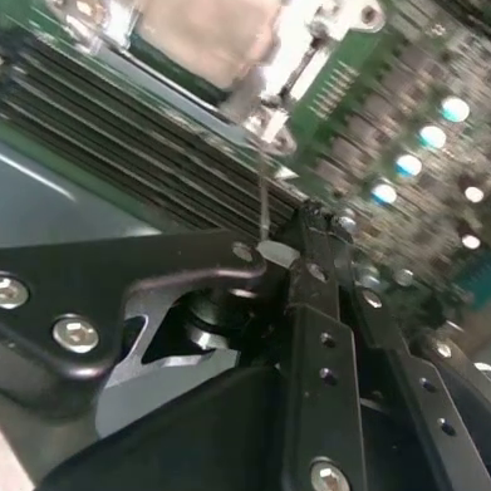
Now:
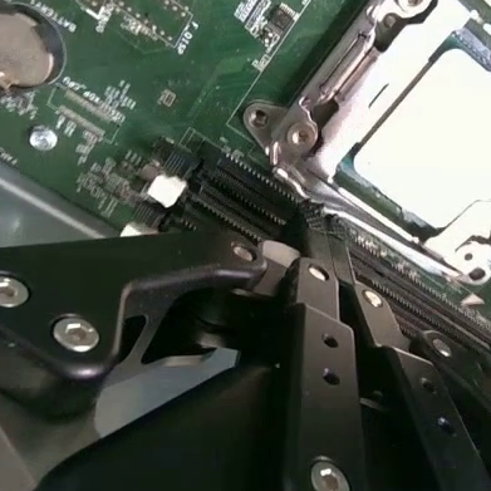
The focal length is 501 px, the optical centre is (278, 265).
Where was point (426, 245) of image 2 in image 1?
[225, 113]
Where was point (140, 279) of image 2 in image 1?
on the gripper
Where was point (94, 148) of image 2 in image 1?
out of view
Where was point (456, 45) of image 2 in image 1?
out of view
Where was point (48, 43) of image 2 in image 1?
out of view
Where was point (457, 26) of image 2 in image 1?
out of view
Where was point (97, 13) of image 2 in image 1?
out of view
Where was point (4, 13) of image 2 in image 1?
out of view
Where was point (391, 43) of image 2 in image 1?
out of view
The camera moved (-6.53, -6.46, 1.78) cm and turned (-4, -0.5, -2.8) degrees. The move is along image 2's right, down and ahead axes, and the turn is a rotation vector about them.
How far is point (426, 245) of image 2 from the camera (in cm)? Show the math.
In image 1: (225, 113)
Lens distortion: small
Corrected for the turn = (225, 113) rotated by (4, 0.5, 2.8) degrees = (237, 72)
Disparity in x = 237 - 426 = -189 px
Pixels from centre = 237 - 278 = -41 px
Depth = (focal length * move right - pixels from centre * move ahead) / disparity = (501 * (-6.53) - (-41) * 1.78) / (-189) = (-3271.53 - (-72.98)) / (-189) = -3198.55 / (-189) = 16.9 cm
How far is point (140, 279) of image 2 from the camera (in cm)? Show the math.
In image 1: it moves with the camera, so can't triangulate
Depth by eye ~ 8.7 cm
